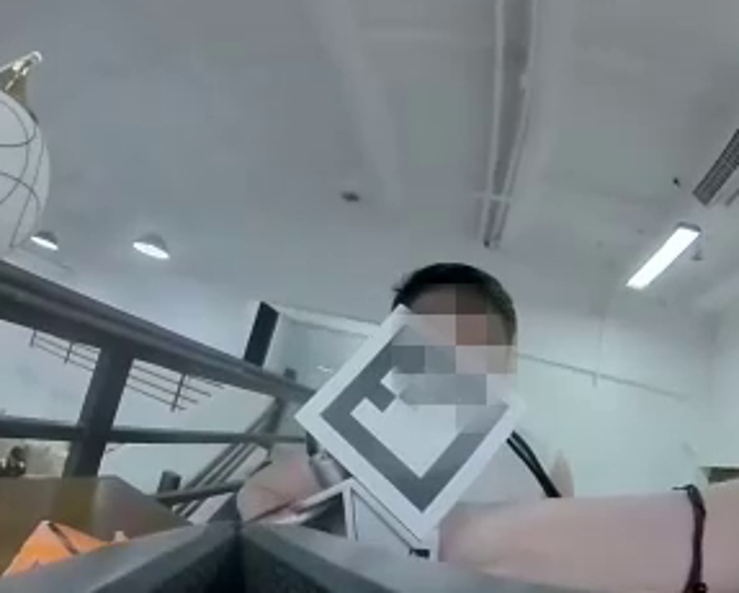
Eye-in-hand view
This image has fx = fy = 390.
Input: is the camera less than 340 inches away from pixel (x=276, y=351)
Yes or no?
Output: Yes.
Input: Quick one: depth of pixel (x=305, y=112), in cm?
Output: It's roughly 318.2 centimetres from the lens.
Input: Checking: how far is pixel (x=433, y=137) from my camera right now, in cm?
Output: Somewhere near 326.3 centimetres.
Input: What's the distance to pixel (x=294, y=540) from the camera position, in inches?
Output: Depth: 3.5 inches.
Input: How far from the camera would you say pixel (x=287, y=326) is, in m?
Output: Depth: 5.285 metres.
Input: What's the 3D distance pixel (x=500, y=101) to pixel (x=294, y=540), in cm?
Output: Roughly 311.2 centimetres.
